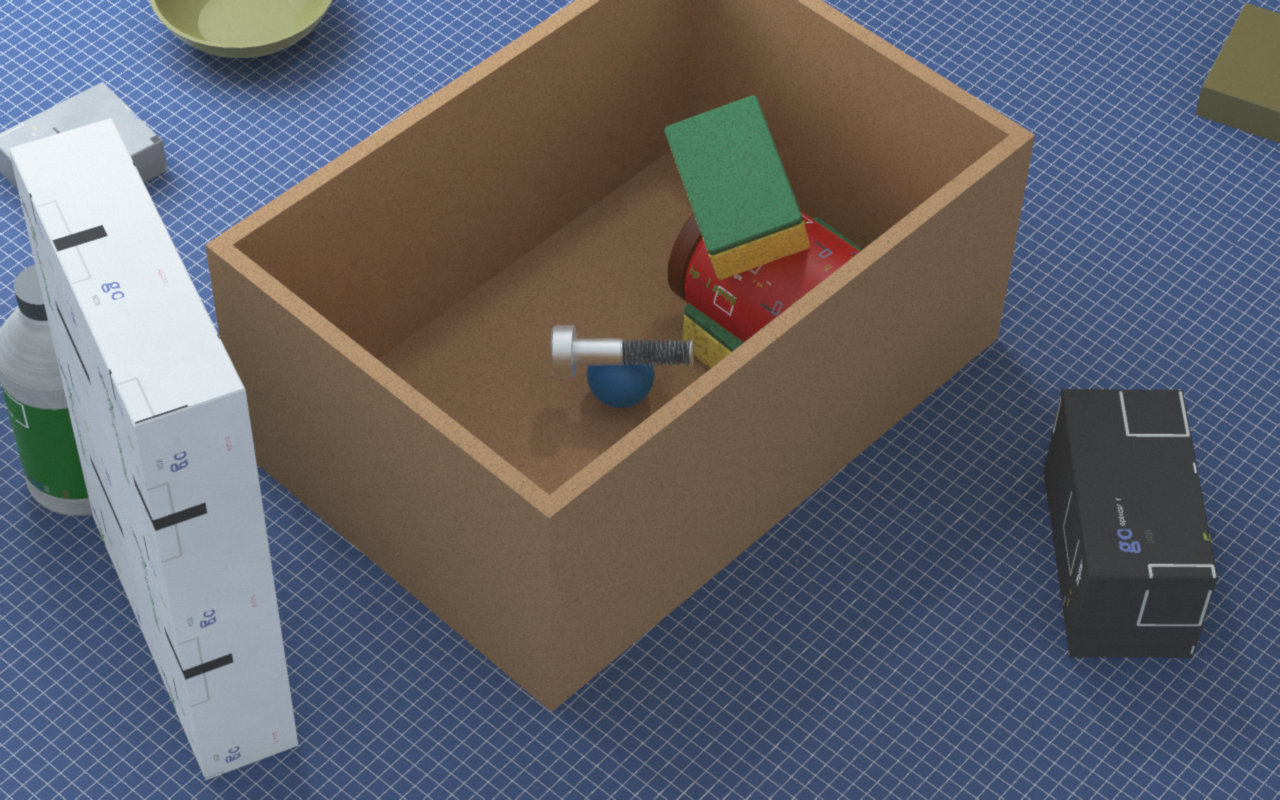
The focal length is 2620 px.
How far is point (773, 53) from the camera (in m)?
1.575
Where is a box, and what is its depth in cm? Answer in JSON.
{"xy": [160, 443], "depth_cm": 117.2}
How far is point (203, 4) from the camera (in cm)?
176.6
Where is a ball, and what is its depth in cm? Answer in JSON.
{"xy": [620, 383], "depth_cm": 151.7}
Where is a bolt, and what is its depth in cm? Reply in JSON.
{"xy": [611, 352], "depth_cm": 150.4}
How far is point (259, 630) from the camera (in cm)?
130.4
